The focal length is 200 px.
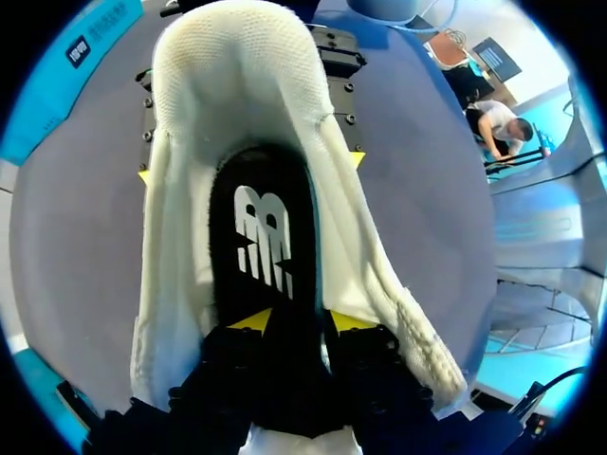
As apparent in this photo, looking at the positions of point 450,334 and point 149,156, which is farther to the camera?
point 450,334

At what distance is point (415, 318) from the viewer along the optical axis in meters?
0.071

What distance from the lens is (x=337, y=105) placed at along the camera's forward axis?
8.7 centimetres

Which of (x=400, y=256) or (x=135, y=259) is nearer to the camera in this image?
(x=135, y=259)

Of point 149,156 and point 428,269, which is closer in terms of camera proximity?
point 149,156

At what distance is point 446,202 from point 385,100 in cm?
13.1

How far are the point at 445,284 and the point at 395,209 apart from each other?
10.3cm

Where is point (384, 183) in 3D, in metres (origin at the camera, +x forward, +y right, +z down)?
(0.160, 0.071, -0.042)

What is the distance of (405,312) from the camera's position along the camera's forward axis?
74 millimetres

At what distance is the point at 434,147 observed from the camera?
18.0cm

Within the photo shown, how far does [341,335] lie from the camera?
0.252 feet

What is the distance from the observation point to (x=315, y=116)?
0.210 feet

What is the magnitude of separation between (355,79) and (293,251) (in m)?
0.200

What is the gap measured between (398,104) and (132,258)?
302mm

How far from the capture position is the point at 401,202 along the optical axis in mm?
162

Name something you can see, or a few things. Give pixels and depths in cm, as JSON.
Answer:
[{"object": "black insole", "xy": [261, 237], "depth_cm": 10.3}]

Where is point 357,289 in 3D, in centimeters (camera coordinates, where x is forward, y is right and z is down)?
(8.7, 2.5, 2.6)

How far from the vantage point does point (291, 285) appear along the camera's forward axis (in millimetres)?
106
